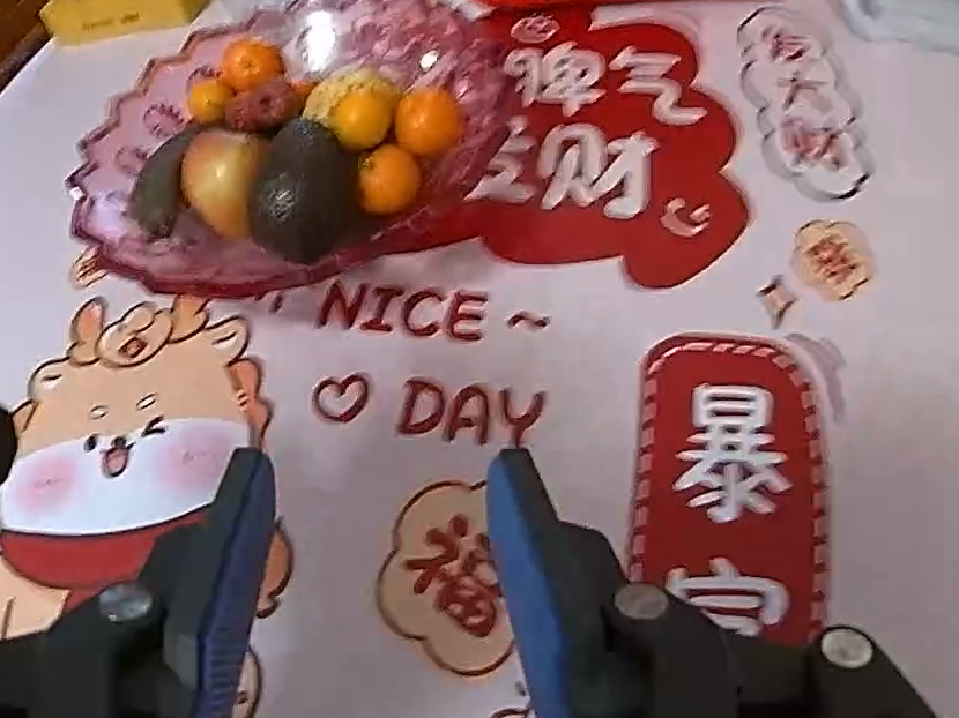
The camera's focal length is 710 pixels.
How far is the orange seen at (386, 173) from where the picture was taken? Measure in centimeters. 38.5 centimeters
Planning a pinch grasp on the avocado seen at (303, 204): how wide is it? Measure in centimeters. 5.5 centimeters
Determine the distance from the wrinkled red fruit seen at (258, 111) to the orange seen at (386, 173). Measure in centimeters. 9.4 centimeters
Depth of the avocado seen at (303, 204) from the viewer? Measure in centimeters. 36.4 centimeters
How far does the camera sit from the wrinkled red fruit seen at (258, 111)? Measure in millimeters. 415 millimeters
